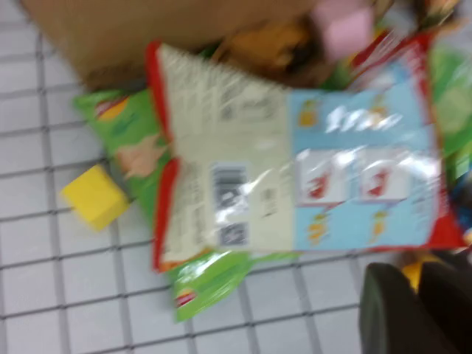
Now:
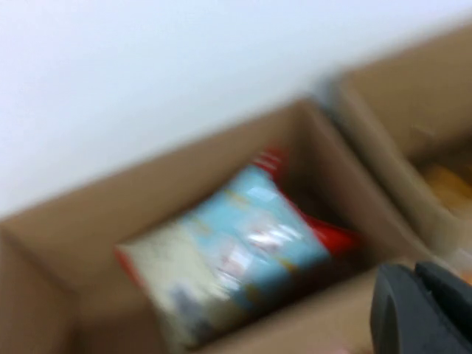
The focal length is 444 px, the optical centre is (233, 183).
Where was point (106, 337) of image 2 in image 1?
out of view
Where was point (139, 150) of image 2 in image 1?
out of view
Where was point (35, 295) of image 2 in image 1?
out of view
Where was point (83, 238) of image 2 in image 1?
out of view
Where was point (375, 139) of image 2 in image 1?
out of view
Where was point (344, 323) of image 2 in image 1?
out of view
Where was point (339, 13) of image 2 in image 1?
out of view
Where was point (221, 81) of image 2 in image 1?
out of view
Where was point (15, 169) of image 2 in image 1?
out of view
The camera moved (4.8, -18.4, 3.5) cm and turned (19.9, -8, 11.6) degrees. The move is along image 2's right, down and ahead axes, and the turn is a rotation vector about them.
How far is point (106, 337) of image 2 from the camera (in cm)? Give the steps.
Same point in image 1: out of view, so can't triangulate
Depth ≈ 45.2 cm
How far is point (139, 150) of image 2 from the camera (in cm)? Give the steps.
Same point in image 1: out of view, so can't triangulate
Depth ≈ 40.9 cm
